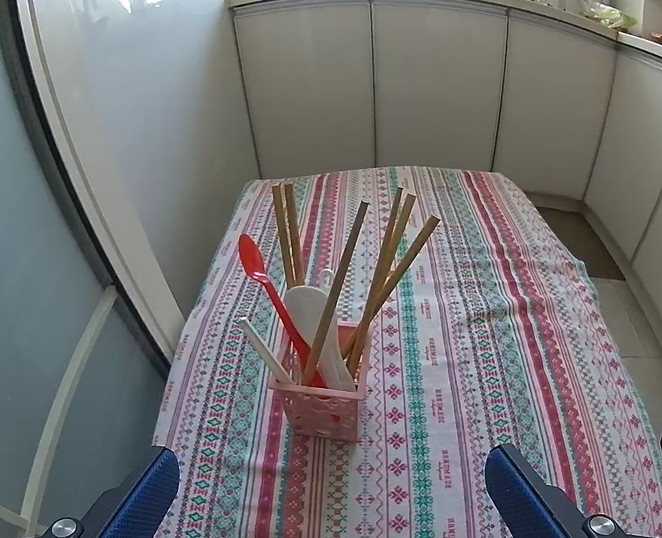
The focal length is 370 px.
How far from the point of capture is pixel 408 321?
453mm

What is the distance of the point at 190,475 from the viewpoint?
0.311 meters

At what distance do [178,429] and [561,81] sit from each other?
1336 millimetres

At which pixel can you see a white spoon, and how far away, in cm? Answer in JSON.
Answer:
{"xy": [310, 311], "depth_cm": 30.8}

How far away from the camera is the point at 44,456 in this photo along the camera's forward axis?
20.6cm

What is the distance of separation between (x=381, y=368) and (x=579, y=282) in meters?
0.367

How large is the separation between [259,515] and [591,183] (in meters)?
1.443

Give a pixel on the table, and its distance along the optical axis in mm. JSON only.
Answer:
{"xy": [511, 377], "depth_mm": 380}

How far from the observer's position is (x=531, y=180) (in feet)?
3.846

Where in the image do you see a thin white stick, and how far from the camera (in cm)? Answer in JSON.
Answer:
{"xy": [262, 350], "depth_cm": 26.4}

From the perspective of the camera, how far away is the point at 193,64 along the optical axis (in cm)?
73.4

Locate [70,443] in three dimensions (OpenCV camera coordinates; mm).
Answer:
(-248, 149, 253)

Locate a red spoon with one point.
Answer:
(265, 287)

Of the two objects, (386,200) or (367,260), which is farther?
(386,200)

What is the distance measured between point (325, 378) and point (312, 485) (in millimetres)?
106

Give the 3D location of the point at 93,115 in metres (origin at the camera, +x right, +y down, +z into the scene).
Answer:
(-0.235, -0.169, 0.295)

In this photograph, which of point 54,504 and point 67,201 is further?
point 67,201

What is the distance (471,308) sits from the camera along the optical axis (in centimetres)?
45.8

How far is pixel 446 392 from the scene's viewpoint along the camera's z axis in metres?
0.372

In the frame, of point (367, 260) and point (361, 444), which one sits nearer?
point (361, 444)

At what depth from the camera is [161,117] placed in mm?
628
